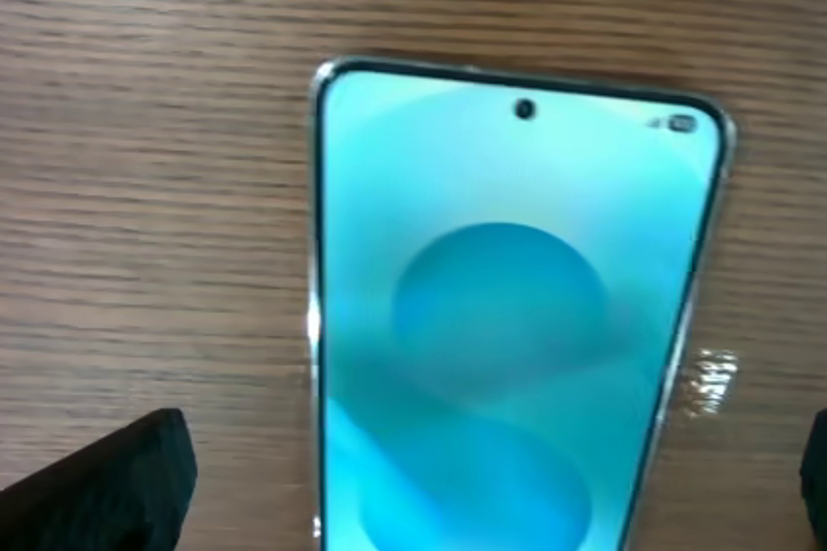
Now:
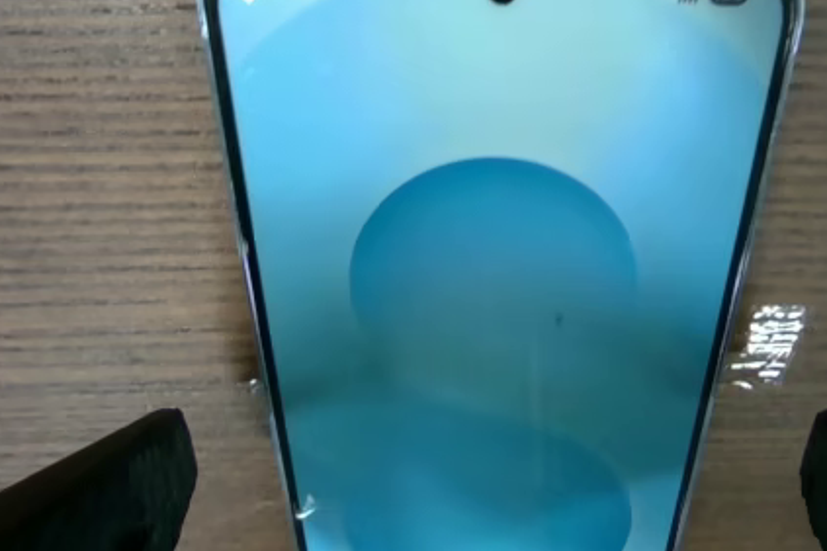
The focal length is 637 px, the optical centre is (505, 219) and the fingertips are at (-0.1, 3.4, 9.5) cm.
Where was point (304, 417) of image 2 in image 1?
[342, 414]
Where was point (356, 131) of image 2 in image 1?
[411, 199]
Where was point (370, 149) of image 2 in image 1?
[420, 210]
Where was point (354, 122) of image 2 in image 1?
[410, 192]
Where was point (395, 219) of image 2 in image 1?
[430, 264]
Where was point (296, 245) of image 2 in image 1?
[355, 281]
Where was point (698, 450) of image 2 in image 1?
[649, 459]
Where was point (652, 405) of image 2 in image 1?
[610, 419]
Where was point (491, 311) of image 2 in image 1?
[495, 337]
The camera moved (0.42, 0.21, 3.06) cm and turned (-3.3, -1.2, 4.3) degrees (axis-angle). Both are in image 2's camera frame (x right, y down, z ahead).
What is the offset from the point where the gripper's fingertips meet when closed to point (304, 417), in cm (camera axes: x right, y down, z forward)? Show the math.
In image 1: (342, 414)
Lens distortion: small
Without the rotation = (342, 414) rotated by (3.3, 1.2, -4.3) degrees = (372, 385)
Disparity in x = 372 - 304 = 68 px
Pixels from centre = 372 - 505 = -133 px
Depth = (focal length * move right - pixels from centre * move ahead) / disparity = (637 * 0.42 - (-133) * 3.06) / 68 = (267.54 - (-406.98)) / 68 = 674.52 / 68 = 9.9 cm
Right of the camera = (x - centre x) * depth / focal length = (304 - 505) * 9.9 / 637 = -3.1 cm
Down from the camera = (y - centre y) * depth / focal length = (417 - 219) * 9.9 / 637 = 3.1 cm
Offset = (right, down, depth) - fingertips = (-3.1, 3.1, 9.9) - (-0.1, 3.4, 9.5) = (-3.0, -0.3, 0.4) cm
Would the fingertips close on that exact spot? maybe
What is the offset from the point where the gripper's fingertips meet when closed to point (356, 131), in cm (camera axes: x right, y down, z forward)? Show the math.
In image 1: (411, 199)
Lens distortion: small
Without the rotation = (411, 199) rotated by (3.3, 1.2, -4.3) degrees = (422, 169)
Disparity in x = 422 - 356 = 66 px
Pixels from centre = 422 - 505 = -83 px
Depth = (focal length * move right - pixels from centre * move ahead) / disparity = (637 * 0.42 - (-83) * 3.06) / 66 = (267.54 - (-253.98)) / 66 = 521.52 / 66 = 7.9 cm
Right of the camera = (x - centre x) * depth / focal length = (356 - 505) * 7.9 / 637 = -1.8 cm
Down from the camera = (y - centre y) * depth / focal length = (131 - 219) * 7.9 / 637 = -1.1 cm
Offset = (right, down, depth) - fingertips = (-1.8, -1.1, 7.9) - (-0.1, 3.4, 9.5) = (-1.7, -4.5, -1.6) cm
Would the fingertips close on that exact spot? no
